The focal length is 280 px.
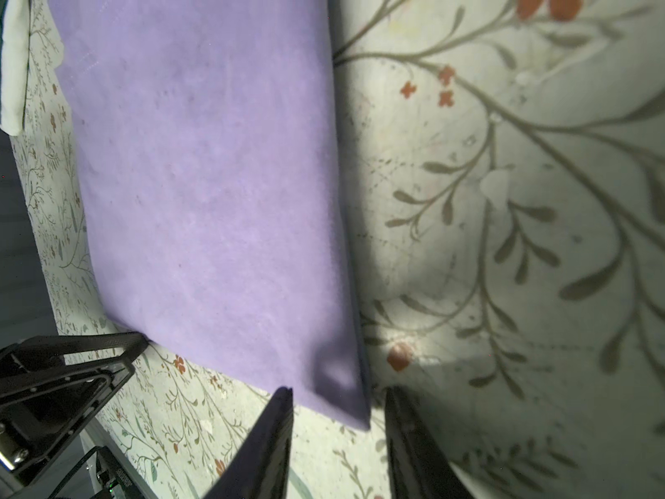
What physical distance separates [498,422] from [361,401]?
0.135 feet

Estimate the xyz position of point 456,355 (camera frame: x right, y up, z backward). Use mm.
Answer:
(36, -28, -79)

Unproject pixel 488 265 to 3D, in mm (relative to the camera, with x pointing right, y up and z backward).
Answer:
(40, -4, -70)

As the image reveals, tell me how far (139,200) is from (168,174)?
3.8 centimetres

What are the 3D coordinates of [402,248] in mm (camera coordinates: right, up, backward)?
(21, 0, -83)

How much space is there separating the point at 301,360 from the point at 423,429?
4.9cm

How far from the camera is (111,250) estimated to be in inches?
7.74

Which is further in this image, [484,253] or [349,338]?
[349,338]

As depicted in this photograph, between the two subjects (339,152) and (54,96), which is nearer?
(339,152)

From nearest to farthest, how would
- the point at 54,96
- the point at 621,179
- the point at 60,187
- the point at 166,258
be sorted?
1. the point at 621,179
2. the point at 166,258
3. the point at 54,96
4. the point at 60,187

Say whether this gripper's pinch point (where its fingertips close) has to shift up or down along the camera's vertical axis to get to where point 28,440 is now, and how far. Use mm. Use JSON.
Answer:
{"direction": "down", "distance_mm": 63}

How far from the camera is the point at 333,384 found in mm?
100

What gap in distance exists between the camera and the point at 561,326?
0.207 feet

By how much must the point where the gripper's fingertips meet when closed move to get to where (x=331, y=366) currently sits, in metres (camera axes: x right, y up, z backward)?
(-0.002, 0.011, -0.002)

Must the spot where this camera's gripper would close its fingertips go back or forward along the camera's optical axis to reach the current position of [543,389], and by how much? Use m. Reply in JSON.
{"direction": "back", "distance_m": 0.028}

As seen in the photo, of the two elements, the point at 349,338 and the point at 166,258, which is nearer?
the point at 349,338

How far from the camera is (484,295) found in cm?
7.2

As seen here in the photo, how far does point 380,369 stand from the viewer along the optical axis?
0.097m

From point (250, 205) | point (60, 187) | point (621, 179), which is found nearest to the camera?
point (621, 179)

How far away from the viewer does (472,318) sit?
0.075 meters

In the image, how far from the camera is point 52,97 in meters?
0.276

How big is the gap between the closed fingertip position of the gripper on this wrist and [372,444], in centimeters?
2.6

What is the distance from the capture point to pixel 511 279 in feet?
0.222

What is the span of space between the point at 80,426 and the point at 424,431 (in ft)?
0.763

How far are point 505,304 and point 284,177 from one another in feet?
0.233

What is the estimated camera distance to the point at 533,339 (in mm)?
67

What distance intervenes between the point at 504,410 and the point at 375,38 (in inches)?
3.96
